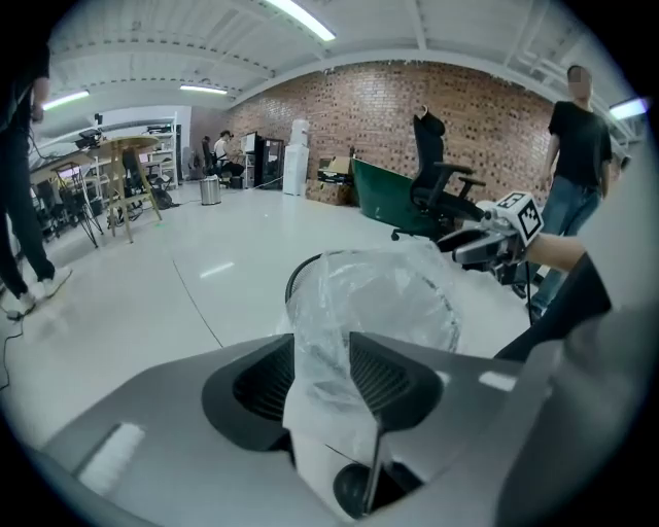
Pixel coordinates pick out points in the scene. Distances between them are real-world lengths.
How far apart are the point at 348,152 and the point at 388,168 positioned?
2.240 feet

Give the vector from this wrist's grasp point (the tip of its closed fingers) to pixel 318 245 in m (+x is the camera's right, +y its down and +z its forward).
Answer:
(-0.038, -0.150, 0.805)

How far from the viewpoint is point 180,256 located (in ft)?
2.05

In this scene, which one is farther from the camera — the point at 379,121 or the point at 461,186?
the point at 379,121

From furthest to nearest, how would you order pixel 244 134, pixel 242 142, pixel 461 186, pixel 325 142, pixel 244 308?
pixel 244 134, pixel 242 142, pixel 325 142, pixel 461 186, pixel 244 308

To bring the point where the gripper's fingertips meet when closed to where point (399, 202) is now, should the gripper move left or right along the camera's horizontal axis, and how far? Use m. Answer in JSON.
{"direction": "right", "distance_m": 0.790}

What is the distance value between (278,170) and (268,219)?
2.15 meters

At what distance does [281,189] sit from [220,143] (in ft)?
5.32

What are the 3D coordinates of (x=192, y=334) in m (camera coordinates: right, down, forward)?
(-0.364, 0.200, 0.330)

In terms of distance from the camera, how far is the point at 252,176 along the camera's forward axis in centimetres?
295.2

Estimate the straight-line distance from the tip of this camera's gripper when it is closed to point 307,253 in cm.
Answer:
71.6

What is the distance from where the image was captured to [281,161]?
2.69 meters

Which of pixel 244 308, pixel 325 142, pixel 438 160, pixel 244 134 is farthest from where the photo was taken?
pixel 244 134

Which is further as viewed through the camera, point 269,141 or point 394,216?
point 269,141

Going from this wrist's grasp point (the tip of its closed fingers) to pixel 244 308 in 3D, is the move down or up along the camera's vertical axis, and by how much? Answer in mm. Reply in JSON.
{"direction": "down", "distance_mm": 94}

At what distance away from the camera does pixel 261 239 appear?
896 millimetres

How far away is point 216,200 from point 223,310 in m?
1.76

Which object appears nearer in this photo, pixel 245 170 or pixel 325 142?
pixel 325 142

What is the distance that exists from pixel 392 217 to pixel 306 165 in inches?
69.13

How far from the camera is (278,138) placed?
268.4 cm

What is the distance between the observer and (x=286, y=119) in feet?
7.93

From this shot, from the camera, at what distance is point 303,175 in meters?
2.46

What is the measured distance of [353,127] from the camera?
74.70 inches

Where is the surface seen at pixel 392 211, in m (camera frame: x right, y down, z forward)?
(0.762, -0.557, 1.591)

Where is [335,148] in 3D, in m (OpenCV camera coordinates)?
(0.185, -1.835, 2.190)

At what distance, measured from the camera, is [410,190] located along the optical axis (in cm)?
98.1

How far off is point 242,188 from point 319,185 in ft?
5.95
